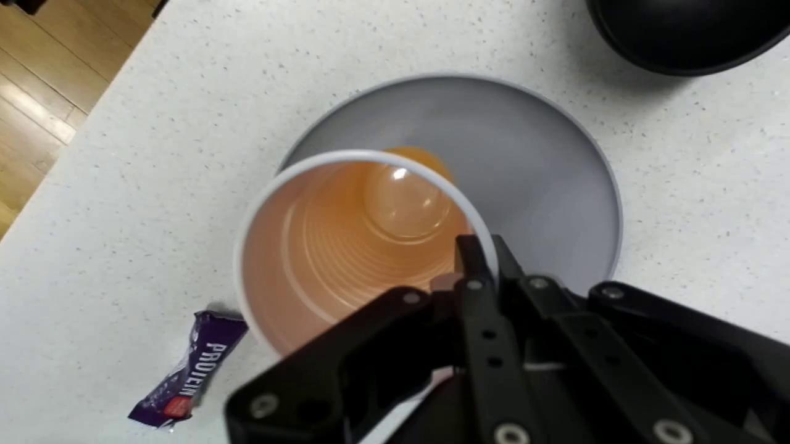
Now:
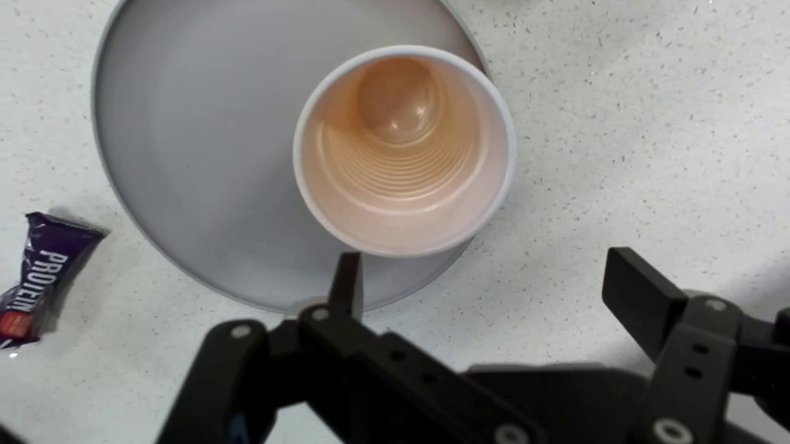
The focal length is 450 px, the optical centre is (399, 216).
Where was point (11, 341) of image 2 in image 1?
[171, 420]
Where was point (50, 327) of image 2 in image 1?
[197, 403]
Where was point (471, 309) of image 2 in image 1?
hidden
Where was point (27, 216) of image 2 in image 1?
[196, 314]
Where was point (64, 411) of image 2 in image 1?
out of view
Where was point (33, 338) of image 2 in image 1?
[188, 416]
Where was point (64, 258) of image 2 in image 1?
[223, 347]
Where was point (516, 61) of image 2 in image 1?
[632, 160]
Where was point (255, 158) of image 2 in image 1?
hidden
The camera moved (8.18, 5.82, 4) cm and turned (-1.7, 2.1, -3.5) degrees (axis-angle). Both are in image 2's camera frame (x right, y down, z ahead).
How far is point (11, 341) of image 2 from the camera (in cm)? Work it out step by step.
In image 1: (171, 420)
Lens distortion: small
Corrected for the turn = (171, 420) rotated by (1.7, -2.1, 3.5) degrees = (141, 393)
Parallax in x = 141 - 11 = 130 px
Pixels from centre = 141 - 399 = -258 px
Depth = (focal length × move right - pixels from centre × move ahead) / parallax = (450 × 8.18 - (-258) × 4) / 130 = (3681 - (-1032)) / 130 = 4713 / 130 = 36.3 cm
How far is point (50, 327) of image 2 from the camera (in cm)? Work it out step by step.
In image 1: (197, 403)
Lens distortion: small
Corrected for the turn = (197, 403) rotated by (1.7, -2.1, 3.5) degrees = (169, 377)
Parallax in x = 169 - 50 = 119 px
Pixels from centre = 169 - 399 = -230 px
Depth = (focal length × move right - pixels from centre × move ahead) / parallax = (450 × 8.18 - (-230) × 4) / 119 = (3681 - (-920)) / 119 = 4601 / 119 = 38.7 cm
